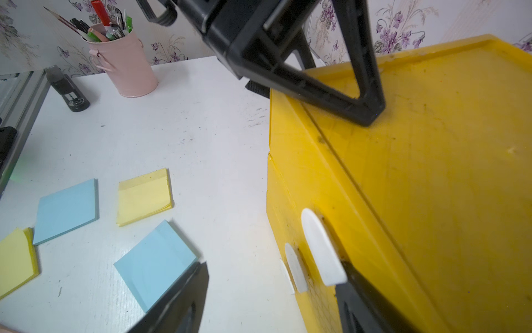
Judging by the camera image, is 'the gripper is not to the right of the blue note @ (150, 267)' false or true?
false
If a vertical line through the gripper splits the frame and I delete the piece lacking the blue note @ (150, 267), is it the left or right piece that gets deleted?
right
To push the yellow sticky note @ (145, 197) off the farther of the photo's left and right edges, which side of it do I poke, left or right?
left
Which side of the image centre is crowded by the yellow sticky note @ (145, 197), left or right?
left
